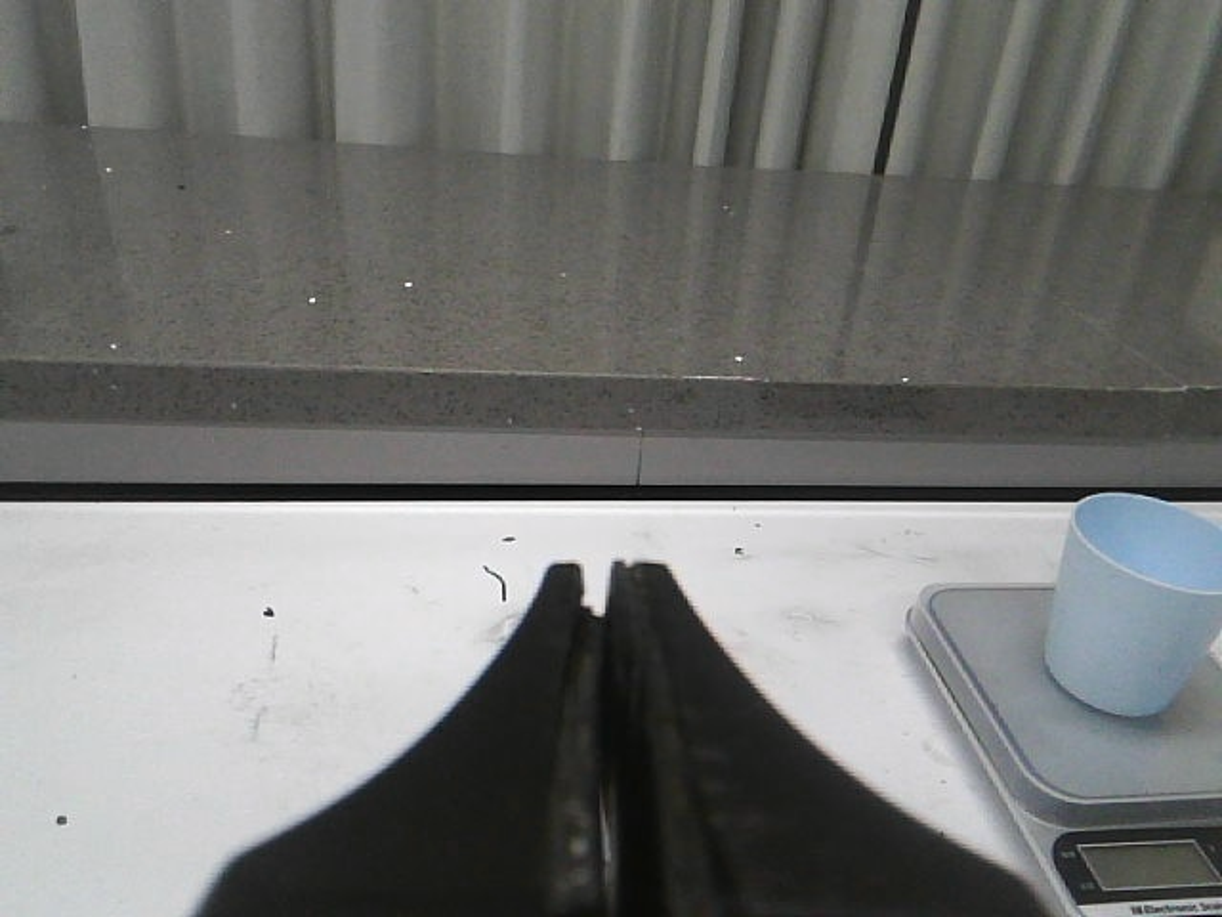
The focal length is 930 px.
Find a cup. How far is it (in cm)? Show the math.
Location: (1131, 604)
Opposite edges: (1114, 715), (1161, 501)
Size in the image = sqrt((1161 - 1114)**2 + (715 - 501)**2) = 219 px
Real size ~ 10.2 cm
Distance from the camera = focal length * real size / size in the image = 930 * 10.2 / 219 = 43.3 cm
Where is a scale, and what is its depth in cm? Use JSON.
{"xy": [1070, 736], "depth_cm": 42.4}
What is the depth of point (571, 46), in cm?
109.6
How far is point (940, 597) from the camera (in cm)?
50.8
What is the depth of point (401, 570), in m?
0.554
